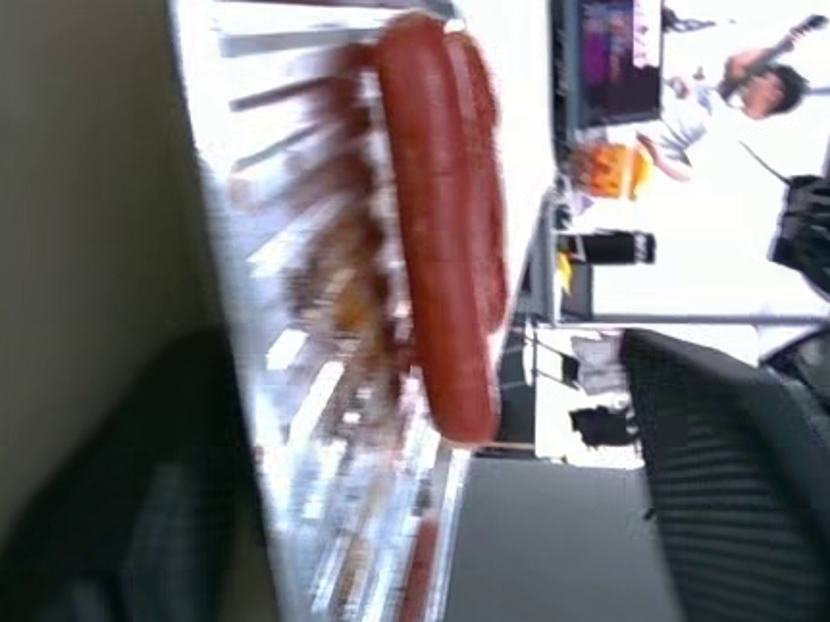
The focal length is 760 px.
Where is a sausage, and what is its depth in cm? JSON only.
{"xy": [415, 72], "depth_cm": 11.4}
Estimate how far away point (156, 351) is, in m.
0.083
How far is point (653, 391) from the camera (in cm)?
9.8
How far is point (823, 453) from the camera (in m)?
0.068
